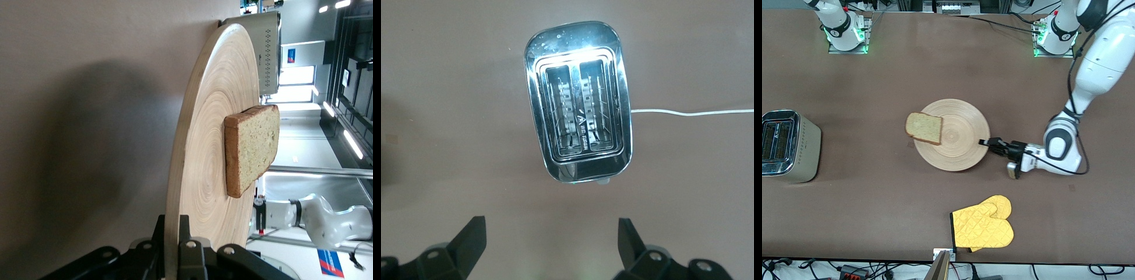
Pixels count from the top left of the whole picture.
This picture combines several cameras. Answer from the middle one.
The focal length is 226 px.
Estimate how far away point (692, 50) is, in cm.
50.5
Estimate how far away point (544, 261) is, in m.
0.629
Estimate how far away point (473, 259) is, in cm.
13.0
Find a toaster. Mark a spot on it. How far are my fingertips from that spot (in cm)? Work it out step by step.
Where the fingertips would meet: pixel (553, 223), depth ≈ 16.4 cm
Toaster: pixel (579, 98), depth ≈ 35.6 cm
Ahead = object depth − fingertip depth = 35.6 − 16.4 = 19.2 cm
Right of the fingertips ≈ 2.7 cm
Down from the fingertips ≈ -12.6 cm
Straight-line distance = √(ahead² + right² + down²) = √(19.2² + 2.7² + (-12.6)²) = 23.1 cm
